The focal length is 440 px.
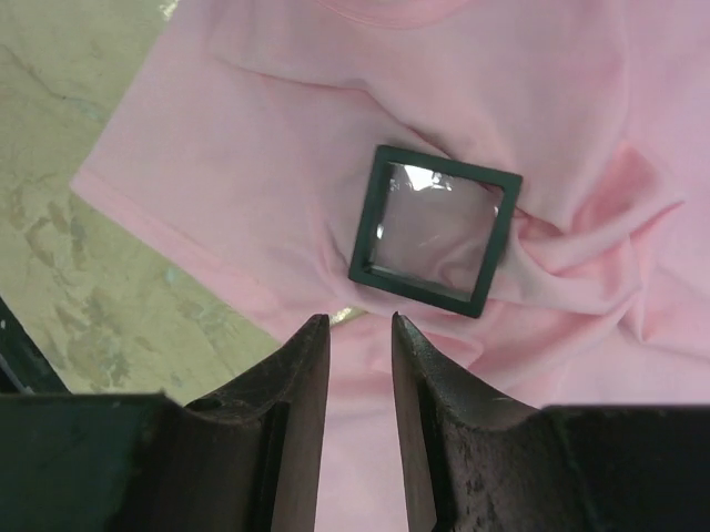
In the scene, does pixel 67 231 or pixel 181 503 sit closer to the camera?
pixel 181 503

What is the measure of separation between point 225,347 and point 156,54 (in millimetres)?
165

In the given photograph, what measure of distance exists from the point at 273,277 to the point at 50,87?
0.159 m

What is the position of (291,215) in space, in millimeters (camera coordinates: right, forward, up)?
(-39, 234, 31)

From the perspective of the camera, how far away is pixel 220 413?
0.069m

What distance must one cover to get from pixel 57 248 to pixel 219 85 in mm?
142

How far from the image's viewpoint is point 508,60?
0.203m

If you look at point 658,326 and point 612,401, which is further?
point 612,401

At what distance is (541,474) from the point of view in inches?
1.30

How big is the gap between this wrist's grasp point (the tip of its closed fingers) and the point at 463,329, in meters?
0.097

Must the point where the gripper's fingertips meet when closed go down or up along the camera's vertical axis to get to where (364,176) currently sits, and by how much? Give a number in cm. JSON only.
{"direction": "up", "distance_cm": 6.7}

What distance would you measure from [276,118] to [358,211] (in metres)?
0.063

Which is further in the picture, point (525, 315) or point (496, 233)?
point (525, 315)

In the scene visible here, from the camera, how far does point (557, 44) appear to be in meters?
0.195

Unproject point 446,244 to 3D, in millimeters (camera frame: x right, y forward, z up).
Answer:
(42, 223, 14)

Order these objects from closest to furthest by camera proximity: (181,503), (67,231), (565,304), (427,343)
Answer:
1. (181,503)
2. (427,343)
3. (565,304)
4. (67,231)

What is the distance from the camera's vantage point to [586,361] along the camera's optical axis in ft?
0.781

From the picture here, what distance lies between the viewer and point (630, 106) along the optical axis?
206 millimetres

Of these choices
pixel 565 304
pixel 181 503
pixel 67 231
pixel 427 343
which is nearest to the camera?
pixel 181 503

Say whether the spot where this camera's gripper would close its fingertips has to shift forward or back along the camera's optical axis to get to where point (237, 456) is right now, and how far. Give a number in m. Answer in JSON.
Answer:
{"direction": "back", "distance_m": 0.101}

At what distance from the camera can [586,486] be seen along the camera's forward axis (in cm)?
3.0

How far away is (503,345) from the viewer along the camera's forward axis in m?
0.233

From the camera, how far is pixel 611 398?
0.243 metres

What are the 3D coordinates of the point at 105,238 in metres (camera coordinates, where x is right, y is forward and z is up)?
(-0.151, 0.254, 0.020)

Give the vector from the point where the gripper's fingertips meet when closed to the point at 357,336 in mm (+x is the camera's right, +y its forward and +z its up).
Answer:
(-2, 96, -18)

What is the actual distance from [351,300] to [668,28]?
0.647 ft

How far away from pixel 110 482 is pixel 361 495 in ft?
0.915
